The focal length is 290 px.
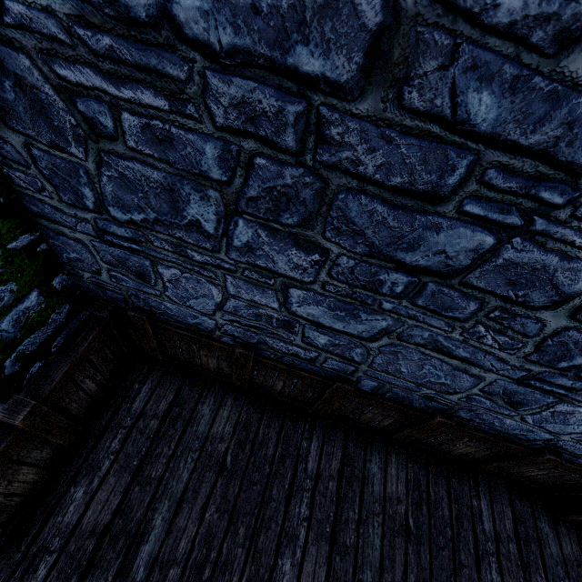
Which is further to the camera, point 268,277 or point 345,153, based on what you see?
point 268,277

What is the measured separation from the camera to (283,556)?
2.67 m

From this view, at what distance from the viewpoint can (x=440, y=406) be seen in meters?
2.54

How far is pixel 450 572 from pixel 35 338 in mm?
4368

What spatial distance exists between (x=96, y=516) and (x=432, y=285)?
337cm

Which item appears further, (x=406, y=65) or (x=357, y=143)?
(x=357, y=143)

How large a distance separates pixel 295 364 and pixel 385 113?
2.12 m

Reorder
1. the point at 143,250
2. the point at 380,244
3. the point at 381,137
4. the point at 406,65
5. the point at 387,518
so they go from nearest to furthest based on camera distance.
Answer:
1. the point at 406,65
2. the point at 381,137
3. the point at 380,244
4. the point at 143,250
5. the point at 387,518

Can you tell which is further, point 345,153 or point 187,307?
point 187,307

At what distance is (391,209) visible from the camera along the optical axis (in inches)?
50.2

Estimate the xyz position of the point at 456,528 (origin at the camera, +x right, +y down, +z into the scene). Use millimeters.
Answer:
(1748, 2504, 3064)

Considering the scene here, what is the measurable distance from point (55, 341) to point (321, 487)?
116 inches

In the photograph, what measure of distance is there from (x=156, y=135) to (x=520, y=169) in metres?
1.46

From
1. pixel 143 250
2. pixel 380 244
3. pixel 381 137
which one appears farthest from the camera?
pixel 143 250

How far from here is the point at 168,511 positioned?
2699 mm

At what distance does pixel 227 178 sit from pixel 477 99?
1.00 meters

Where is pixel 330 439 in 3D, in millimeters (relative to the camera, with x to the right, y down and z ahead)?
(455, 1708, 3344)

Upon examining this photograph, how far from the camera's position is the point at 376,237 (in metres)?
1.40

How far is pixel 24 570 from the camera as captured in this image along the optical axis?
2.32m

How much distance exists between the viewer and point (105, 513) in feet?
8.56

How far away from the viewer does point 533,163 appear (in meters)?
1.01

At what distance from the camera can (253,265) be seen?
1795 mm

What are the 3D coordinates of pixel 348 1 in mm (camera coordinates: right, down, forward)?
(164, -825, 829)
